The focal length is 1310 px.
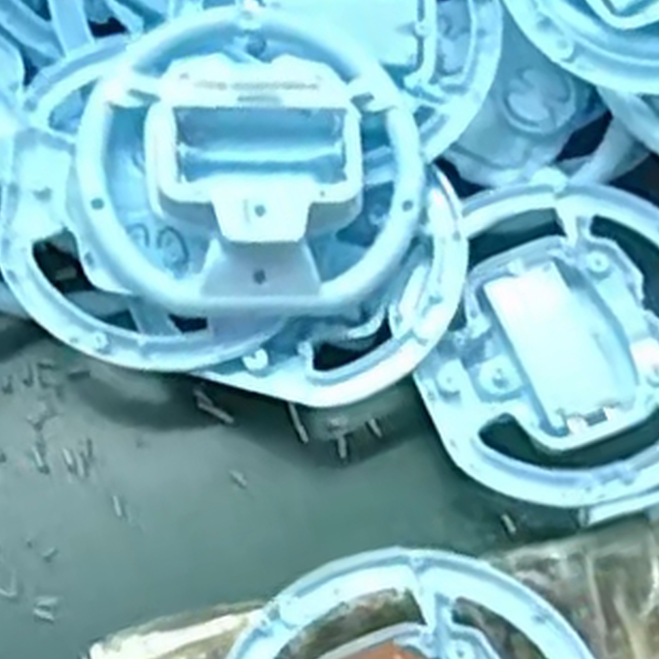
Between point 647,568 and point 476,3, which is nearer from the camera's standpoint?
point 647,568

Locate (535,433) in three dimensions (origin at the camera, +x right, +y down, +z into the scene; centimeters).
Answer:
(6.3, 3.1, 39.6)

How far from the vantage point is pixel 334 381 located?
39.5cm

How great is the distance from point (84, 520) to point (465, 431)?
0.390 feet

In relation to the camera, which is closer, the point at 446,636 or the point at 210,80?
the point at 446,636

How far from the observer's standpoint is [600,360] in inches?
16.06

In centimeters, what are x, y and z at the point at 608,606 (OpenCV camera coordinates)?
(7.9, 7.8, 36.8)

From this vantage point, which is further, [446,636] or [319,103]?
[319,103]

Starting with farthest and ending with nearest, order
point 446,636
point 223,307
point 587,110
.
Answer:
point 587,110 > point 223,307 > point 446,636

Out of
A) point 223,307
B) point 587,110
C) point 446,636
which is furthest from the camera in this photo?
point 587,110

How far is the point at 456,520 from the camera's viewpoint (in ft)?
1.313

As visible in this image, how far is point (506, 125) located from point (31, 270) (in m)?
0.163

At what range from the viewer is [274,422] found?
412 mm

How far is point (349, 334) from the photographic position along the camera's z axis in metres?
0.406

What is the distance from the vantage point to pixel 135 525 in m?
0.398

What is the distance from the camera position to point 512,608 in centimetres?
35.0

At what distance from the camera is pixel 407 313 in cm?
40.6

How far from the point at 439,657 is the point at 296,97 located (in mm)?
166

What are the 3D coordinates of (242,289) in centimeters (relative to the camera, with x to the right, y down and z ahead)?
(-2.6, -1.2, 38.7)

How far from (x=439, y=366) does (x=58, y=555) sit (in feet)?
0.421

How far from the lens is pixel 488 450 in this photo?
1.277 feet

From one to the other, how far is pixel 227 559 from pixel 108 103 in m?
0.143
